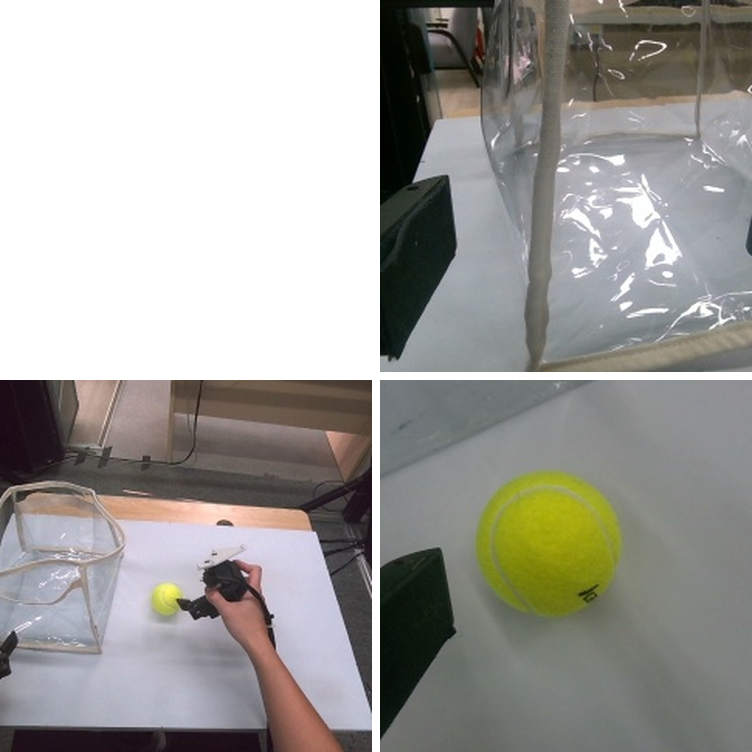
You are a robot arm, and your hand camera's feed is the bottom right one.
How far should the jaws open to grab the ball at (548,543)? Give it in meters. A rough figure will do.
Roughly 0.06 m.
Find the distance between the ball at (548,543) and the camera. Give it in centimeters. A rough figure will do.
It's about 13 cm away.
